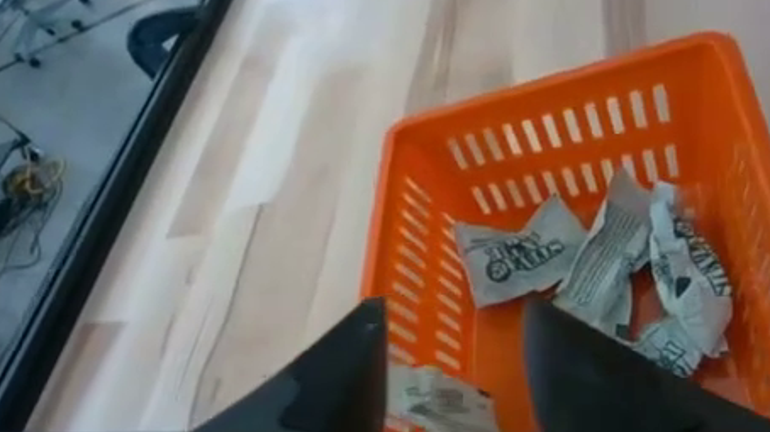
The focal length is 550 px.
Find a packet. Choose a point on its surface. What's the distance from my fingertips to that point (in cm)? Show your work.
Where the fingertips would meet: pixel (457, 323), depth: about 11.0 cm
Packet: pixel (516, 263), depth: about 19.6 cm
Forward = object depth - fingertip depth = 19.6 - 11.0 = 8.6 cm
Right of the fingertips: about 2.9 cm
Down from the fingertips: about -0.6 cm
Straight-line distance = sqrt(forward^2 + right^2 + down^2) = sqrt(8.6^2 + 2.9^2 + (-0.6)^2) = 9.1 cm
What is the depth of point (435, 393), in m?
0.161
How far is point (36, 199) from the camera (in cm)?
255.3
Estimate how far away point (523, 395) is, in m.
0.182
